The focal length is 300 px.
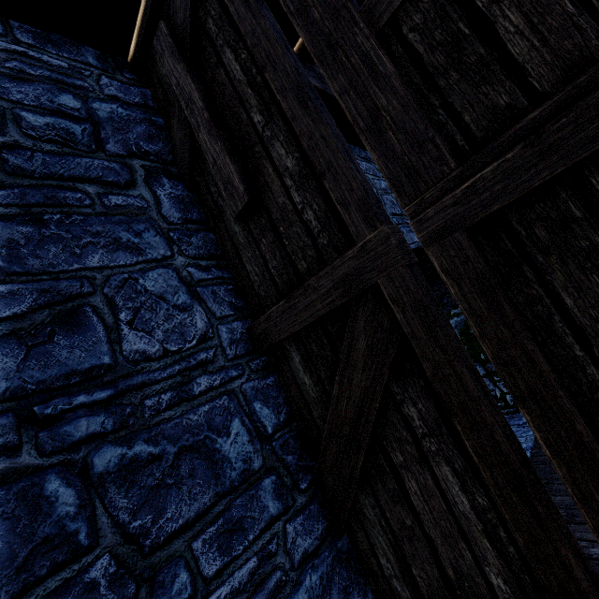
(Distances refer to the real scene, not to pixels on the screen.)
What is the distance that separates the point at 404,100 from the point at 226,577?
8.06 feet

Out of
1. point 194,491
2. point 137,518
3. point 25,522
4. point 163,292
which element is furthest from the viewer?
point 163,292

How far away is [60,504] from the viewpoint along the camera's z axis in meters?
1.30

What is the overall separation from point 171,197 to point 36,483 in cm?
199

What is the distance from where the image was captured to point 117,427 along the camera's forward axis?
5.08 ft

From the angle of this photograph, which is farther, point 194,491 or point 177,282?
point 177,282

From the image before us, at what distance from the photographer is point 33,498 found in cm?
126

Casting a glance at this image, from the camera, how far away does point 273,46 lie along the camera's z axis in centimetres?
168

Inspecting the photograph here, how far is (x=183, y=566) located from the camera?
57.8 inches

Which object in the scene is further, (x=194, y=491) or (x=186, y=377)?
(x=186, y=377)

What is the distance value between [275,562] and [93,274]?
6.57 feet

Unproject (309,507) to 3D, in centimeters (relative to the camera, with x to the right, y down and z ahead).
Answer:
(7, 139, 200)

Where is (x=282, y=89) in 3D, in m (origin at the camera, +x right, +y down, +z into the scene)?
(-0.10, -1.19, 1.69)

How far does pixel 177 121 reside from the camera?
2.49 meters

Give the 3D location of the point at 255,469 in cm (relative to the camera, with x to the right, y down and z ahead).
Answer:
(-28, 107, 189)

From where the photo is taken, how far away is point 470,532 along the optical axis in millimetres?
1490

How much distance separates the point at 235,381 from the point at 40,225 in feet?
4.90

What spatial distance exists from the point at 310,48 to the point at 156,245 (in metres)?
1.54

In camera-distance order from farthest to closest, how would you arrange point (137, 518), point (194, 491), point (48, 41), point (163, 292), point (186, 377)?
1. point (48, 41)
2. point (163, 292)
3. point (186, 377)
4. point (194, 491)
5. point (137, 518)

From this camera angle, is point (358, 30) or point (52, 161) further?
point (52, 161)

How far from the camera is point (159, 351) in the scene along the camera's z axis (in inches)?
72.6

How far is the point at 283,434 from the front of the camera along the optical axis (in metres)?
2.12

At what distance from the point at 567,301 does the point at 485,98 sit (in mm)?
816
